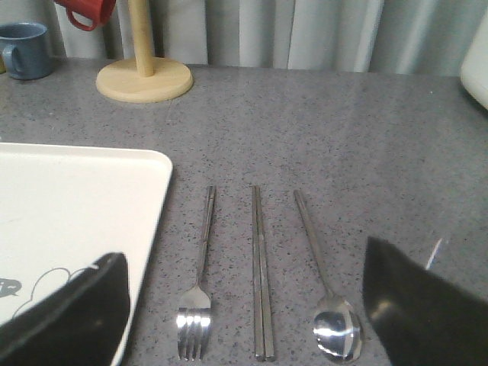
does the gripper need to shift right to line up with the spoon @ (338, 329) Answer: Yes.
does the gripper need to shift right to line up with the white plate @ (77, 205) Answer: No.
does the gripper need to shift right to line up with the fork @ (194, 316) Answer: No.
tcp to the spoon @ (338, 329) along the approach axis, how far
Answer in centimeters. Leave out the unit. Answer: 13.0
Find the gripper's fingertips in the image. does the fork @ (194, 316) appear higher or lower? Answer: Lower.
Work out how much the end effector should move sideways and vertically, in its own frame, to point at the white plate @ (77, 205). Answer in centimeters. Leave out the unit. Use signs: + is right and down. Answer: [-16.9, 9.1]
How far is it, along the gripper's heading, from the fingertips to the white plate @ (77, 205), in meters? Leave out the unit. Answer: 0.243
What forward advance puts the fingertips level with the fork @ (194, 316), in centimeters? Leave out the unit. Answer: 13.2
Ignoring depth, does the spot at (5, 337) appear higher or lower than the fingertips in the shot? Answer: Lower.
